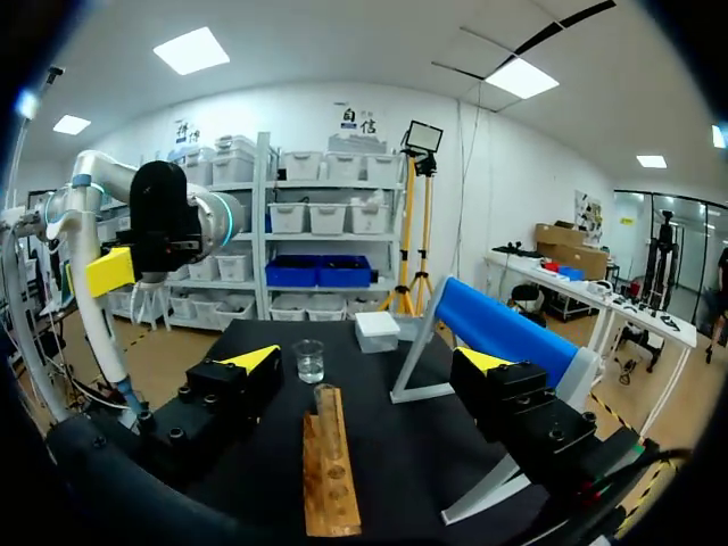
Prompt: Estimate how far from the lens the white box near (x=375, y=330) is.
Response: 62 centimeters

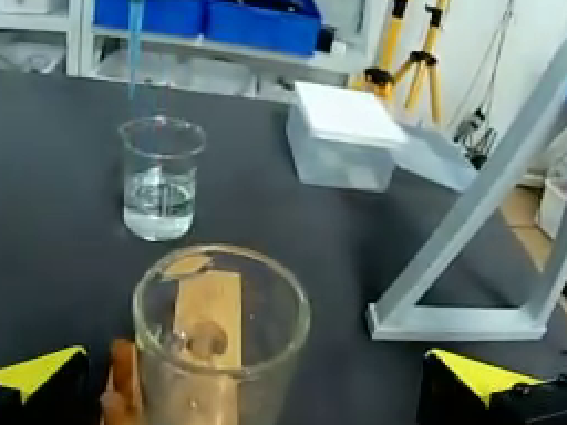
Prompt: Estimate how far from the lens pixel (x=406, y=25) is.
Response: 217 centimeters

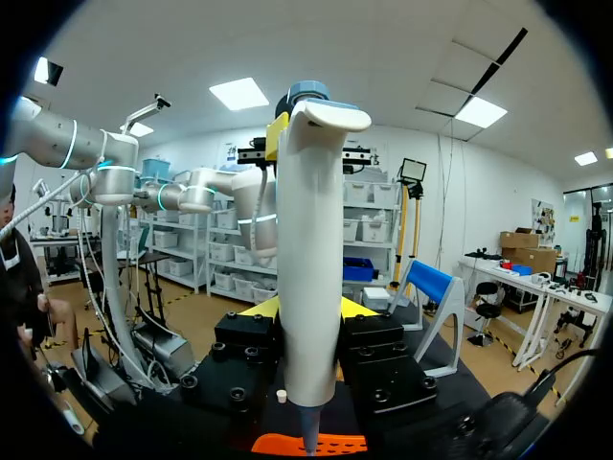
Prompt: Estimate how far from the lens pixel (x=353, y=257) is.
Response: 267 centimeters

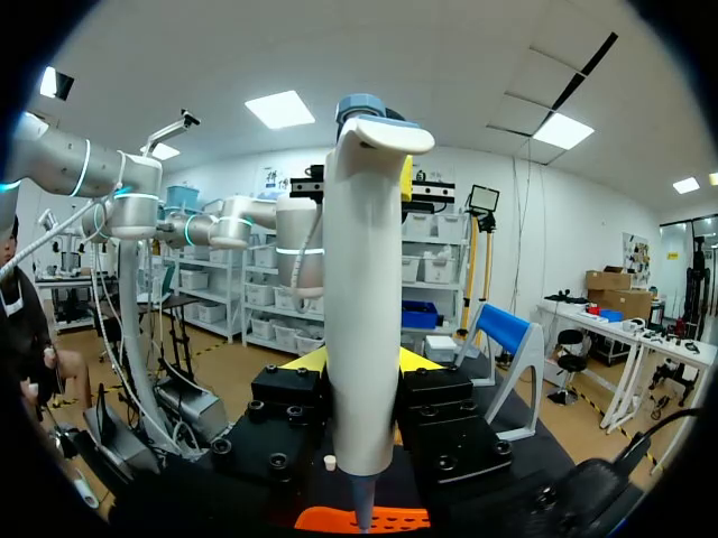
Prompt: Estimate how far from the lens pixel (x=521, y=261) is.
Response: 248 centimeters

